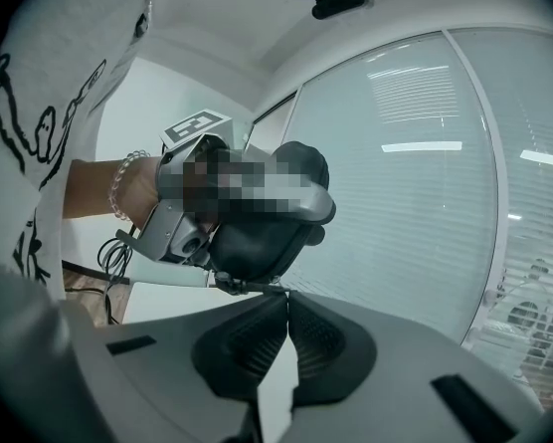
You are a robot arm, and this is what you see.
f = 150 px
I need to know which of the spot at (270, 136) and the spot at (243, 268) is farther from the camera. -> The spot at (270, 136).
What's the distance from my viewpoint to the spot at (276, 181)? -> Approximately 11.7cm.
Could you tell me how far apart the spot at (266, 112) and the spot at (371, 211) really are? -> Approximately 168.2cm.
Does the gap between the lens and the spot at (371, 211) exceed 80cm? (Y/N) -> N.
